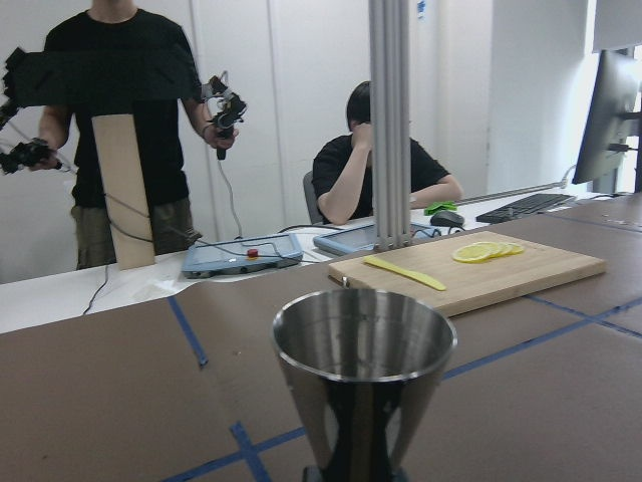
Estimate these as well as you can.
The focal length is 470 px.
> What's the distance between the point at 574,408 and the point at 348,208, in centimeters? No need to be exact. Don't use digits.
one hundred thirteen centimetres
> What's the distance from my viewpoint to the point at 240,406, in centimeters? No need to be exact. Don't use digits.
forty-one centimetres
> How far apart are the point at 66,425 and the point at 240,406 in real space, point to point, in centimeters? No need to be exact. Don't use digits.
fifteen centimetres
